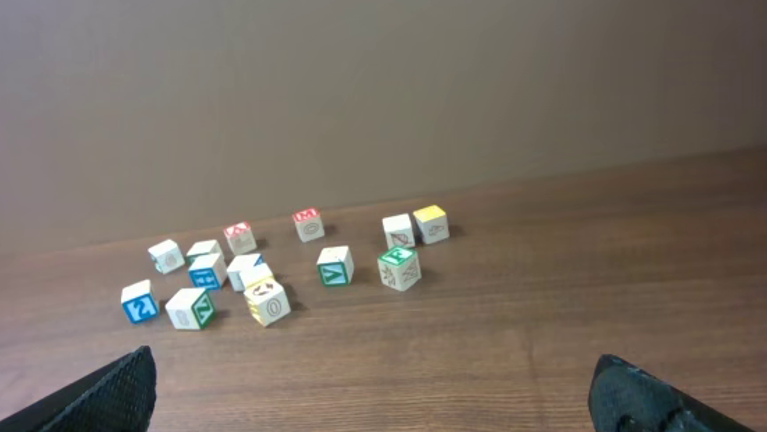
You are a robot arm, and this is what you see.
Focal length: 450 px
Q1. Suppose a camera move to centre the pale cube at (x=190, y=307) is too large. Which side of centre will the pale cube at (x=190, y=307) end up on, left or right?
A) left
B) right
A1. B)

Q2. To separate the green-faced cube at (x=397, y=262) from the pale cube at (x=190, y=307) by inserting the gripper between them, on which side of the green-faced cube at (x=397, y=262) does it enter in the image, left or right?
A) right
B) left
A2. B)

